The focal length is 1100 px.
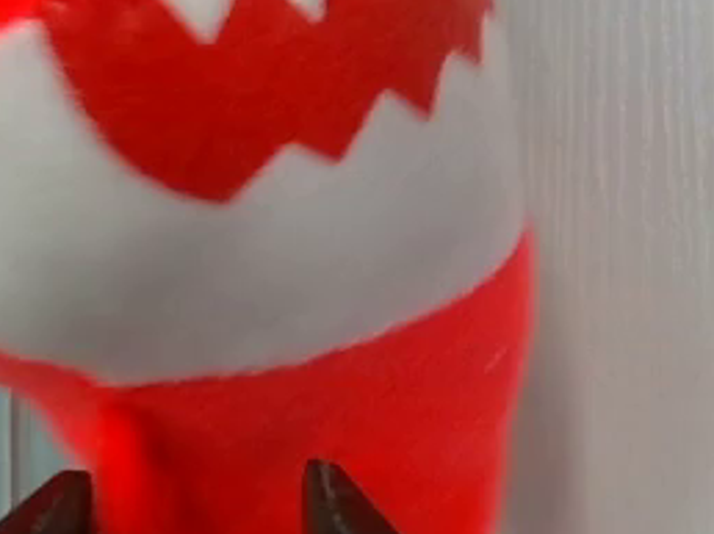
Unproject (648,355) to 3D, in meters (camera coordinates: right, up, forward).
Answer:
(0.070, -0.022, 0.274)

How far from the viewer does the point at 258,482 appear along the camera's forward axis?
14.3 centimetres

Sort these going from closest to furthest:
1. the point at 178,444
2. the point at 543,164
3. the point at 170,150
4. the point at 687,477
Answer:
the point at 170,150 → the point at 178,444 → the point at 687,477 → the point at 543,164

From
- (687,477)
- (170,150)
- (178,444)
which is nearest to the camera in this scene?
(170,150)

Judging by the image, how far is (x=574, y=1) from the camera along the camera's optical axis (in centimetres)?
29.3

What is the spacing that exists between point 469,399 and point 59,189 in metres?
0.074

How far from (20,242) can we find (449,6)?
2.27 inches

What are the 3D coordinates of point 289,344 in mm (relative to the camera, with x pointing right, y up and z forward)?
(-8, -10, 134)

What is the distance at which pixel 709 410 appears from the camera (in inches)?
10.50

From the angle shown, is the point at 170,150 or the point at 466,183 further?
the point at 466,183

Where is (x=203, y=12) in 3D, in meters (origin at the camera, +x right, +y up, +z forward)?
(-0.016, 0.026, 0.113)

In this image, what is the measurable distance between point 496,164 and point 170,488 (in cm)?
6.0

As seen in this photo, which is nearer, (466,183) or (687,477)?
(466,183)

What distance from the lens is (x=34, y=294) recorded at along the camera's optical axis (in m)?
0.116

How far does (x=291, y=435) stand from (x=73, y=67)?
0.192ft

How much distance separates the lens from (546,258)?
28.7 cm

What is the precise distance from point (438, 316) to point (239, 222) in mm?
37

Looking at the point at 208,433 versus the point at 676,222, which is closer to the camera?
the point at 208,433

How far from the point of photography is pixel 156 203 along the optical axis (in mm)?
116

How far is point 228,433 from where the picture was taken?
13.8 centimetres

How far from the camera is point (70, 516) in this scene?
12.4 centimetres

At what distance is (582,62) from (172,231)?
19.4 cm

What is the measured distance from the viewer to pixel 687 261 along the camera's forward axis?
0.273 m
